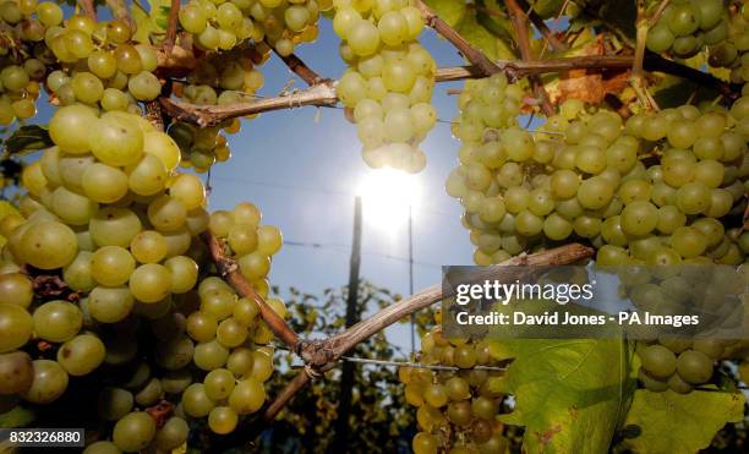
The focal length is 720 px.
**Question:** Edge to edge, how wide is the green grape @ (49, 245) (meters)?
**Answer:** 0.015 meters

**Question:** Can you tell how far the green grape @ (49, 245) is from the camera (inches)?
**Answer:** 7.4 inches

